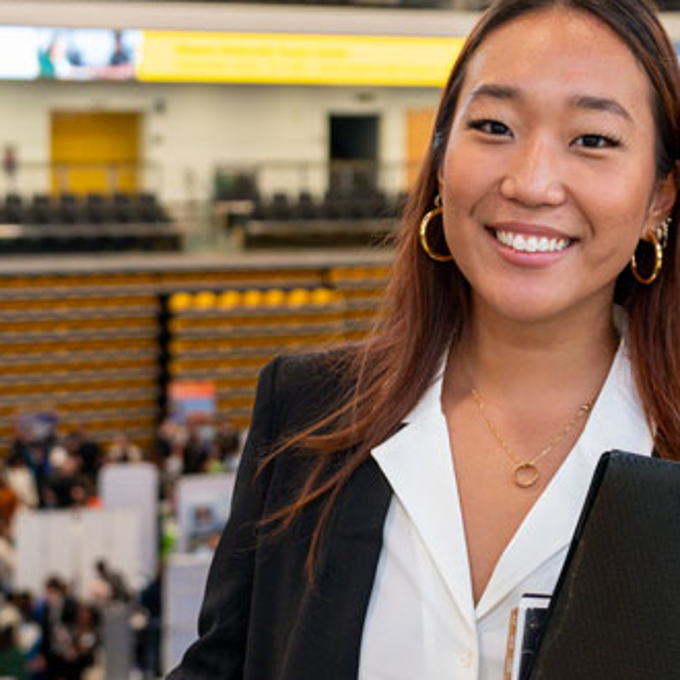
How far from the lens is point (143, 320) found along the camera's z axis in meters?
20.5

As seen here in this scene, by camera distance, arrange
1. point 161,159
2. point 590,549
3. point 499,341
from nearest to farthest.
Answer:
point 590,549, point 499,341, point 161,159

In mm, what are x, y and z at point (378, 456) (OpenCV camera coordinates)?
(29, 89, 1404)

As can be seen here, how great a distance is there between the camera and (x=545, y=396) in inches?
57.7

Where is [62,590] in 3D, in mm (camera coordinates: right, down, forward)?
(-1552, 1402, 10184)

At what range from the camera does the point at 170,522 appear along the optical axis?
507 inches

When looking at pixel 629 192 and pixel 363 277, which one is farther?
pixel 363 277

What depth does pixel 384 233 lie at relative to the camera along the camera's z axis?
1761 mm

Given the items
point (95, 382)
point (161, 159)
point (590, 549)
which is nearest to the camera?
point (590, 549)

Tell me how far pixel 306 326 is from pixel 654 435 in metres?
19.9

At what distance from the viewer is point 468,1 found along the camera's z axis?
23443 mm

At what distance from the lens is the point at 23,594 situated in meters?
10.2

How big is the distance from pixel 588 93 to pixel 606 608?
15.3 inches

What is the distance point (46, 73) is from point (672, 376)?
1926cm

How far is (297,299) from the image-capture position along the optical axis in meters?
21.1

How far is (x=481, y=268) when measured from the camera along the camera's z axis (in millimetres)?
1399

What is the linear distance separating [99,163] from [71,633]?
11.5 metres

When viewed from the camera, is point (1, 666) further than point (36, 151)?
No

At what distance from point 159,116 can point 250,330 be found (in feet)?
14.1

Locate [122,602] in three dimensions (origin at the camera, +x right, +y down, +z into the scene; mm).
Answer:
(-1227, 1483, 10275)

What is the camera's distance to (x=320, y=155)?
25.0 meters

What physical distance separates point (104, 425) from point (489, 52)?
19212 millimetres
